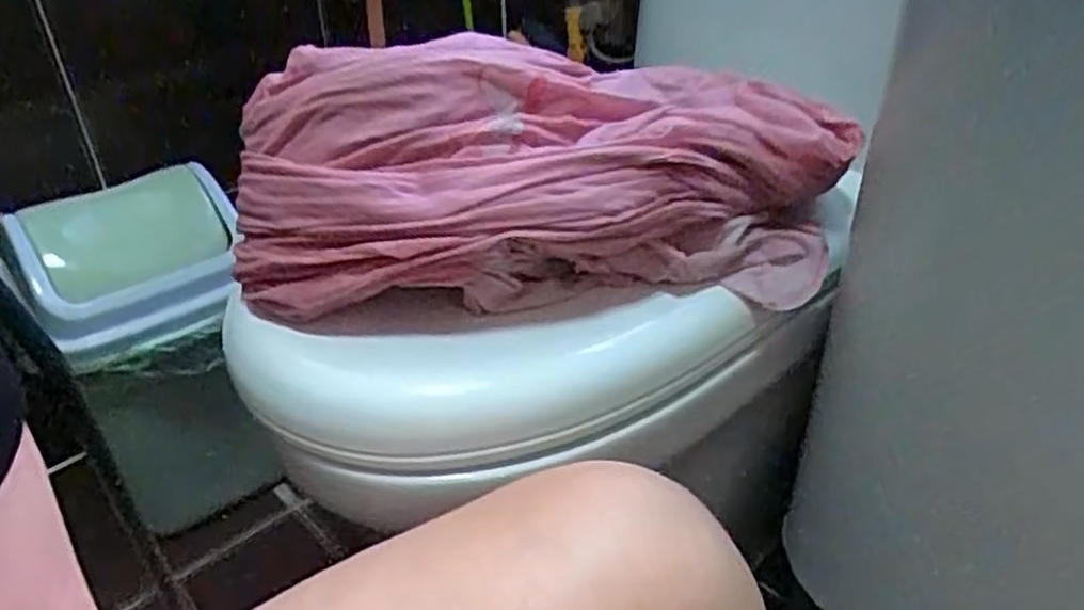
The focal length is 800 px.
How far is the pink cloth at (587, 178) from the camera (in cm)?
47.8
